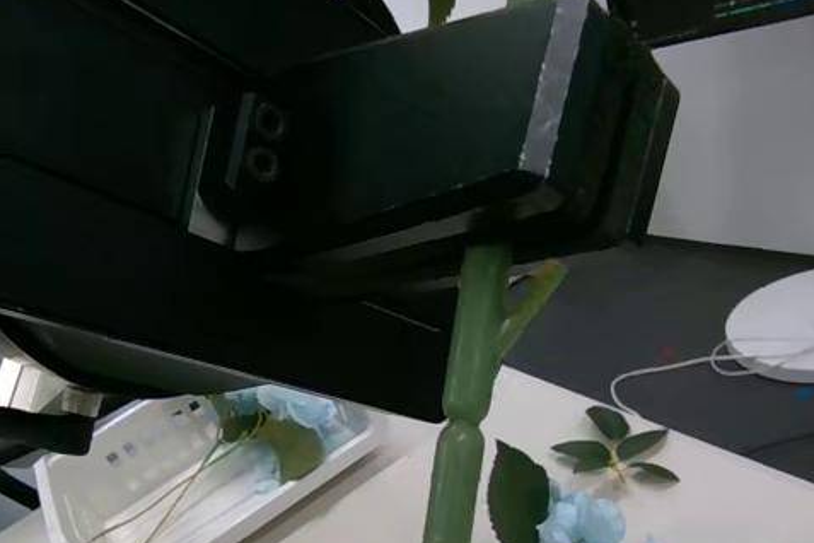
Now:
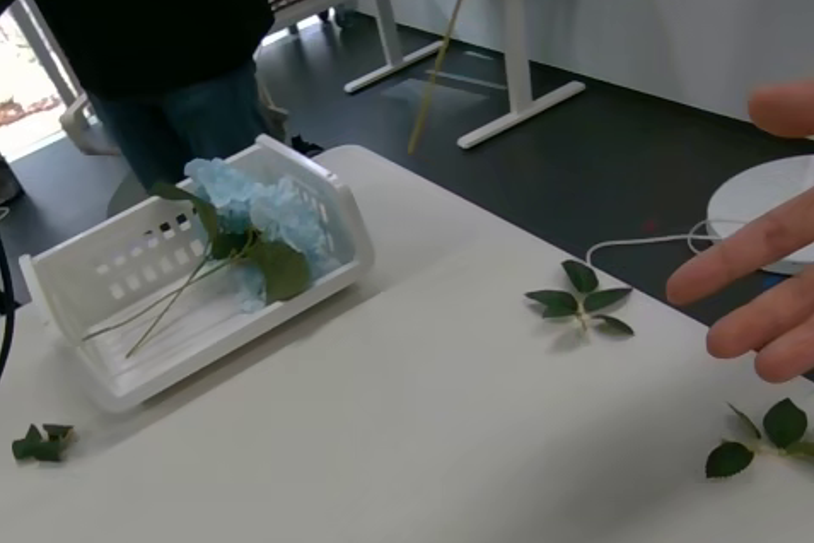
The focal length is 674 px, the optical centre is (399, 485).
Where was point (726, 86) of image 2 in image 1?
[720, 218]
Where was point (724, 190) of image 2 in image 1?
[739, 310]
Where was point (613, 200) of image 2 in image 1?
[628, 333]
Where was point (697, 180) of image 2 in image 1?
[708, 305]
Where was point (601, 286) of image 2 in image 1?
[633, 430]
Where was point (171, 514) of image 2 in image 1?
out of view
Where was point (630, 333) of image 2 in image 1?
[674, 480]
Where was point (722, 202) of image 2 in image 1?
[739, 322]
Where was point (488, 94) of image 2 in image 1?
hidden
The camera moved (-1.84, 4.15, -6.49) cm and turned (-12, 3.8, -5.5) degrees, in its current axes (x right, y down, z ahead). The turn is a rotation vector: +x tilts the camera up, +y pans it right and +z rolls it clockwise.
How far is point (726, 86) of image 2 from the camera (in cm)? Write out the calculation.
In image 1: (720, 218)
Lens distortion: small
Corrected for the turn = (720, 218) rotated by (12, -3.8, 5.5) degrees = (730, 84)
Disparity in x = 730 - 726 = 4 px, too small to triangulate
Depth by eye: about 225.6 cm
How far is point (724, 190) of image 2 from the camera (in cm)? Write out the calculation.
In image 1: (739, 310)
Lens distortion: small
Corrected for the turn = (739, 310) rotated by (12, -3.8, 5.5) degrees = (730, 191)
Disparity in x = 730 - 724 = 6 px, too small to triangulate
Depth by eye: about 198.2 cm
